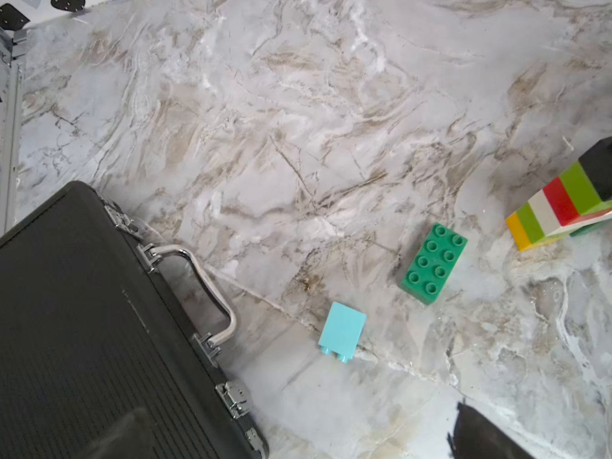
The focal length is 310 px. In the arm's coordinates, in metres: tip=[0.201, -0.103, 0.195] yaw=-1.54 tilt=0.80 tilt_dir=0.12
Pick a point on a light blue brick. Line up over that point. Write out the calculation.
Light blue brick: at (344, 324)
Where the gripper would land: (319, 383)
Error right in the image ≈ 0.022 m
Error up in the image ≈ 0.046 m
Image right, in the arm's axes = (cos(yaw), sin(yaw)) = (cos(-1.54), sin(-1.54)) = (0.031, -1.000)
Image up, in the arm's axes = (-sin(yaw), cos(yaw)) = (1.000, 0.031)
Move = error right × image right + error up × image up = 0.022 × (0.031, -1.000) + 0.046 × (1.000, 0.031) = (0.047, -0.021) m
Goal = tip + move = (0.201, -0.103) + (0.047, -0.021) = (0.248, -0.124) m
Distance to move = √(0.047² + (-0.021)²) = 0.051 m
Lined up before moving (within 0.02 m)? 0.051 ≥ 0.02, so no
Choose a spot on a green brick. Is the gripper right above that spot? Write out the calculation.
Green brick: at (429, 271)
Where the gripper would land: (319, 383)
Error right in the image ≈ 0.100 m
Error up in the image ≈ 0.088 m
Image right, in the arm's axes = (cos(yaw), sin(yaw)) = (cos(-1.54), sin(-1.54)) = (0.031, -1.000)
Image up, in the arm's axes = (-sin(yaw), cos(yaw)) = (1.000, 0.031)
Move = error right × image right + error up × image up = 0.100 × (0.031, -1.000) + 0.088 × (1.000, 0.031) = (0.091, -0.097) m
Goal = tip + move = (0.201, -0.103) + (0.091, -0.097) = (0.292, -0.200) m
Distance to move = √(0.091² + (-0.097)²) = 0.133 m
Lined up (within 0.02 m)? 0.133 ≥ 0.02, so no
